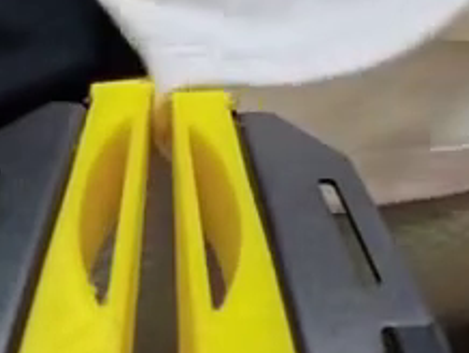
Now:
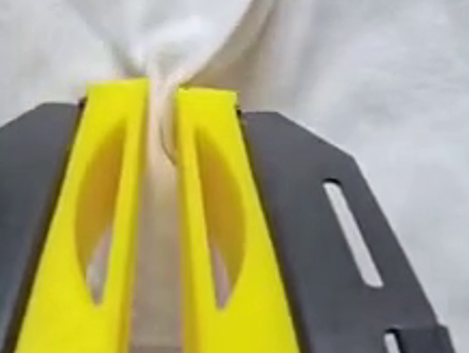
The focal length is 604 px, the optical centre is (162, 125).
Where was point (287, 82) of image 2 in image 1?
out of view
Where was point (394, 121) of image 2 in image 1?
out of view
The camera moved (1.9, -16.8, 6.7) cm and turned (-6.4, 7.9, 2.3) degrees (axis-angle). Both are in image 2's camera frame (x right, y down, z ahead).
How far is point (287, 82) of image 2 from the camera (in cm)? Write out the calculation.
Match in image 1: out of view, so can't triangulate
Estimated depth ≈ 21.3 cm
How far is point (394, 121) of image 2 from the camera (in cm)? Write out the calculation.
Match in image 1: out of view, so can't triangulate
Estimated depth ≈ 21.4 cm
